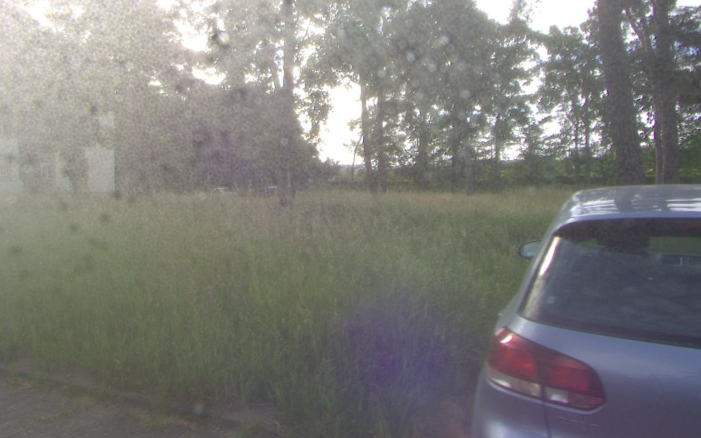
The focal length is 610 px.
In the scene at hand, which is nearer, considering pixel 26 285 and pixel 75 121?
pixel 26 285

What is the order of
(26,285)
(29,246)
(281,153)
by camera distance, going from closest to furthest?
1. (26,285)
2. (29,246)
3. (281,153)

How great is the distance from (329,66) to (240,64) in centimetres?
298

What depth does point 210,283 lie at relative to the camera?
16.2ft

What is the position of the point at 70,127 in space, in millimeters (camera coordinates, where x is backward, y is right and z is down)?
(-26136, -12624, -3950)

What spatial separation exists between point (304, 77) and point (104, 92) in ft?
41.9

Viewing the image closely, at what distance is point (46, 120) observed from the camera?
26.1 metres

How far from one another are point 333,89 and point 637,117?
1027cm

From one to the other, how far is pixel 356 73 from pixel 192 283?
15.7 m

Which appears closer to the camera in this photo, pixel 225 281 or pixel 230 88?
pixel 225 281

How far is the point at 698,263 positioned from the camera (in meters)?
2.14

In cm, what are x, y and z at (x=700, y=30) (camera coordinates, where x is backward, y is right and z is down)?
(-1056, 573, -301)

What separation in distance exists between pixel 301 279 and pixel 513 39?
3863mm

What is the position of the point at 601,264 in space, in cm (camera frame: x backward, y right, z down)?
(-249, 97, 17)

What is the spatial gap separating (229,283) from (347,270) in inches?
45.8

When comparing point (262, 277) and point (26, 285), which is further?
point (26, 285)

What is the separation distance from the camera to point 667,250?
2.15 metres

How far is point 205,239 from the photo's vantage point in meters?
5.23

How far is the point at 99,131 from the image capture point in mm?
24540

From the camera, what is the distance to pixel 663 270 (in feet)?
7.16

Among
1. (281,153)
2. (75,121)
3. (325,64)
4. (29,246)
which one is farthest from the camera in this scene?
(75,121)

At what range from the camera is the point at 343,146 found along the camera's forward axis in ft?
171

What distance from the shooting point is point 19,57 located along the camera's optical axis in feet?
52.7
